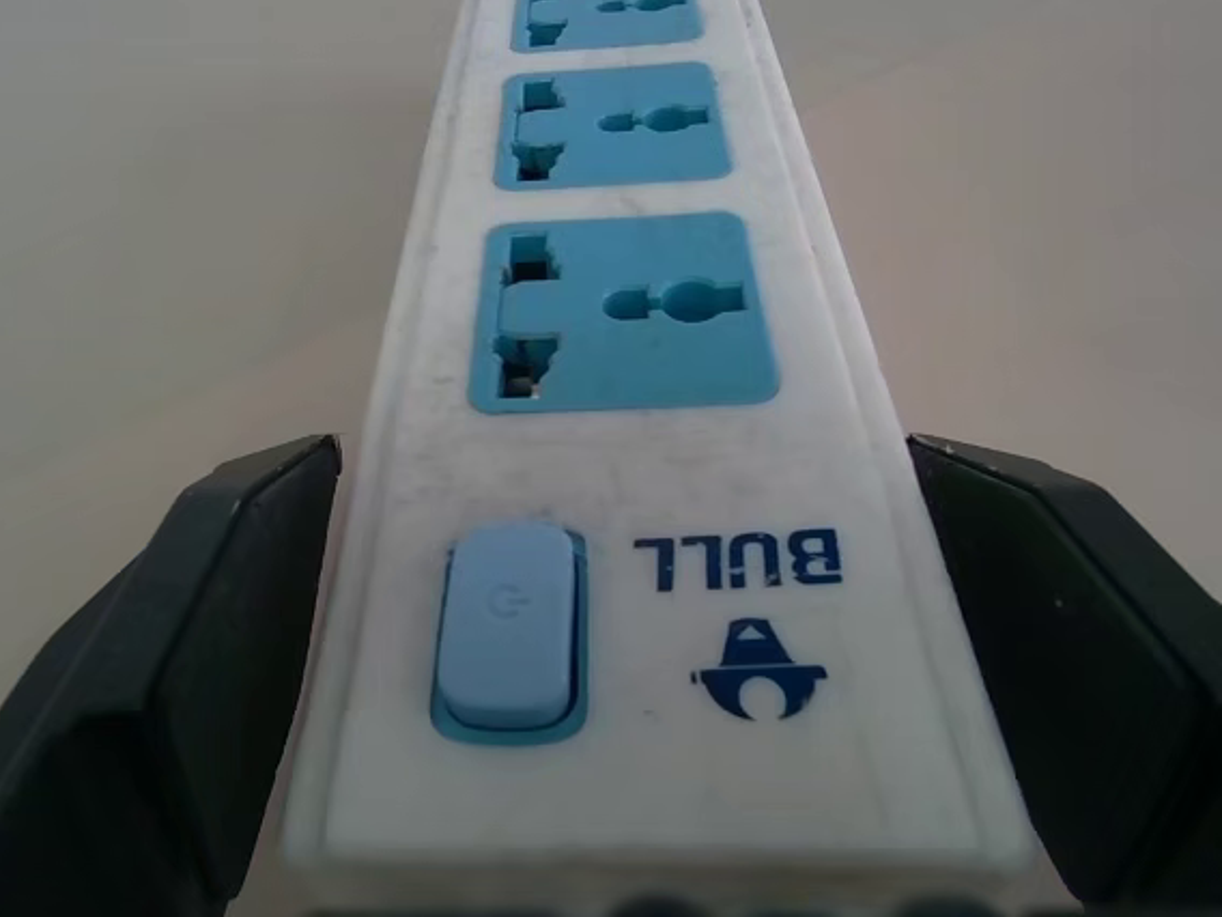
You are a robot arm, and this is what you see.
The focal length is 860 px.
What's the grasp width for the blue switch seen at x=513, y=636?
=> 1.2 cm
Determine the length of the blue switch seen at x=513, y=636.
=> 1.8 cm
